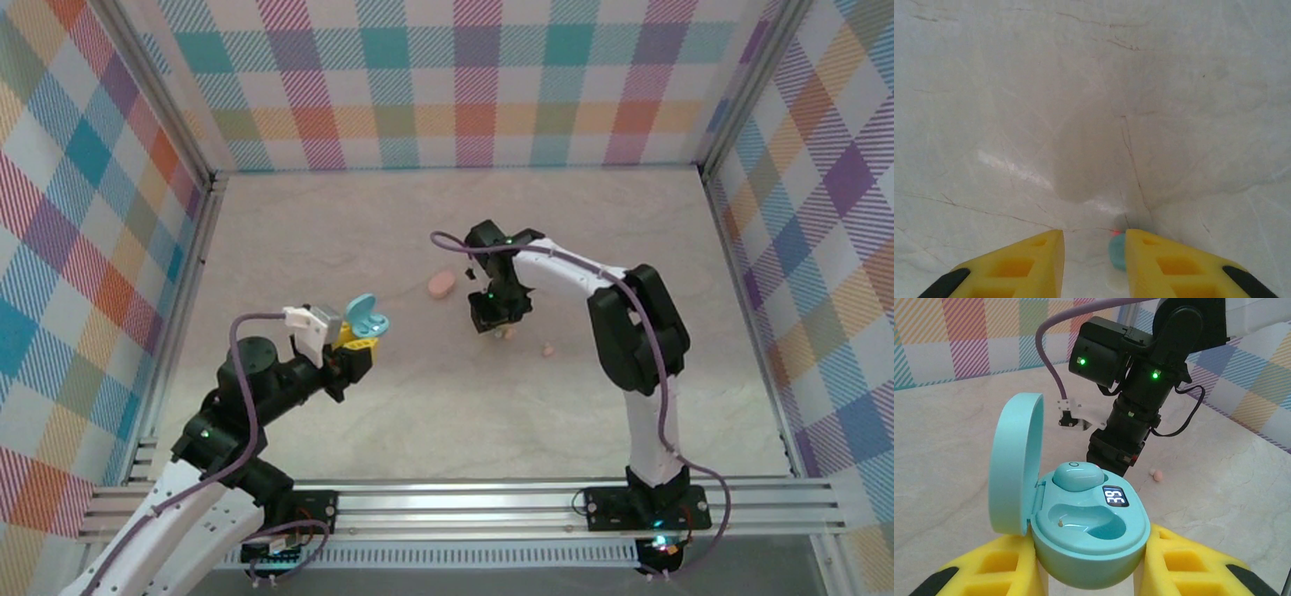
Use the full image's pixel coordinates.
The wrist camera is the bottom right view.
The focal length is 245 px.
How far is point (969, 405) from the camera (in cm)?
51.0
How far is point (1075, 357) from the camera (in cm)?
28.1
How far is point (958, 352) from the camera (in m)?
0.57
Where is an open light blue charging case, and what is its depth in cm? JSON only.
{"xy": [1091, 547], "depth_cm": 6.4}
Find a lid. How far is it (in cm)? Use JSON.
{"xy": [1015, 462], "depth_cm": 5.7}
